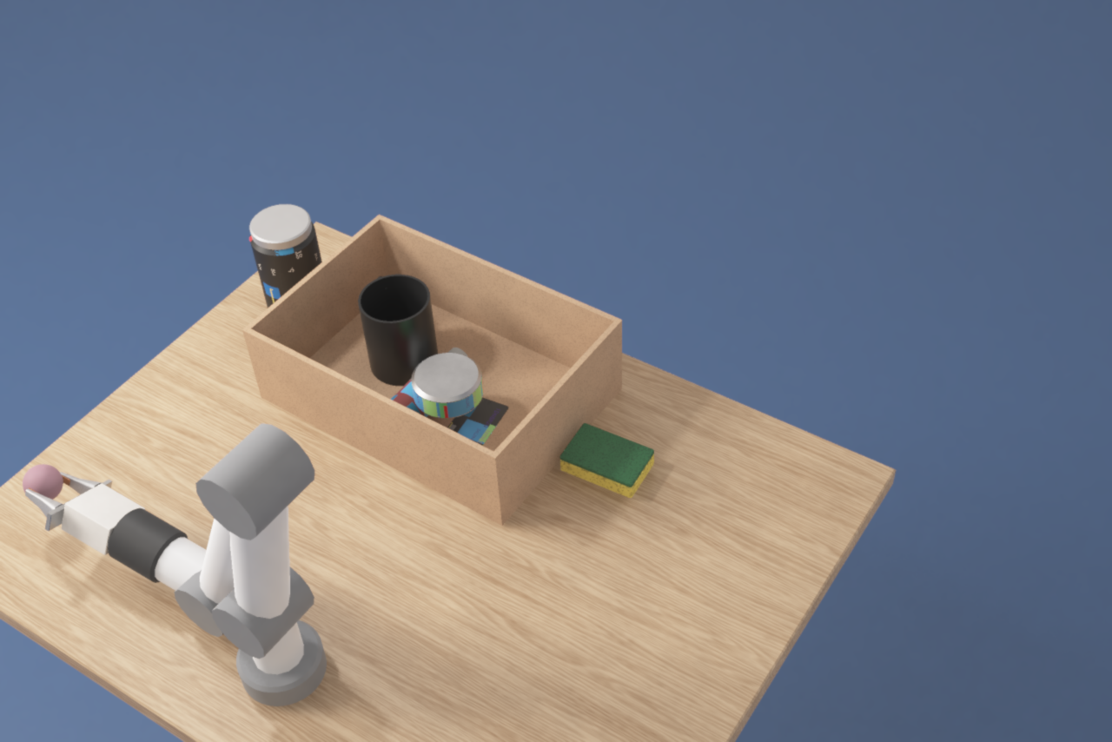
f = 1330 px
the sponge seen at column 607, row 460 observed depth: 1.6 meters
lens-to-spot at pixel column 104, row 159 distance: 3.4 meters
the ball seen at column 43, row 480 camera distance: 1.5 meters
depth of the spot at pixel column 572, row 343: 1.7 meters
